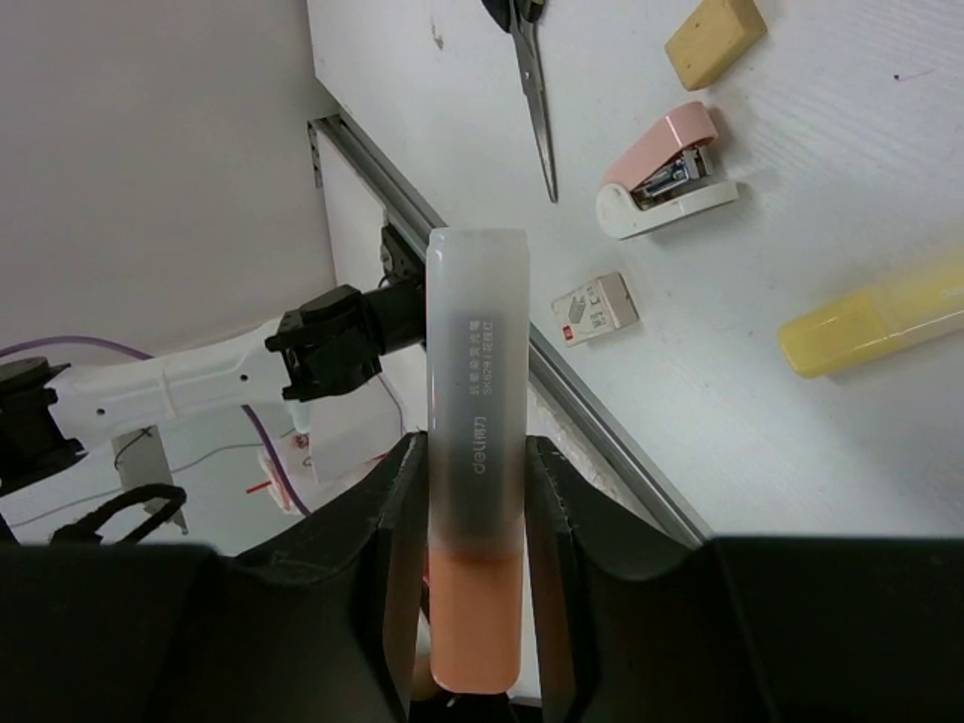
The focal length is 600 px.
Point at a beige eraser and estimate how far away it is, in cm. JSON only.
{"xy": [716, 39], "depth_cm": 21.3}
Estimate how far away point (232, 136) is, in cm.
67.6
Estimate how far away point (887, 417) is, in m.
0.216
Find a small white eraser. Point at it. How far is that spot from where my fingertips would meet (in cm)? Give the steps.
Where the fingertips would meet: pixel (477, 442), depth ≈ 14.9 cm
Small white eraser: pixel (594, 308), depth ≈ 32.9 cm
Forward = object depth - fingertip depth = 32.9 - 14.9 = 18.0 cm
Right of the fingertips ≈ 6.5 cm
Down from the fingertips ≈ -4.9 cm
Distance = √(forward² + right² + down²) = √(18.0² + 6.5² + (-4.9)²) = 19.8 cm
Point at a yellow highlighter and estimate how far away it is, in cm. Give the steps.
Location: (875, 324)
Opposite edges: (867, 286), (894, 352)
Span in the image = √((894 - 867)² + (352 - 286)²) = 71 px
Actual span ≈ 2.3 cm
Depth = focal length × actual span / span in the image = 600 × 2.3 / 71 = 19.4 cm
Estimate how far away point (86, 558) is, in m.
0.034
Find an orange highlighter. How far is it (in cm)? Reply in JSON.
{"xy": [475, 375], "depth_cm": 13.3}
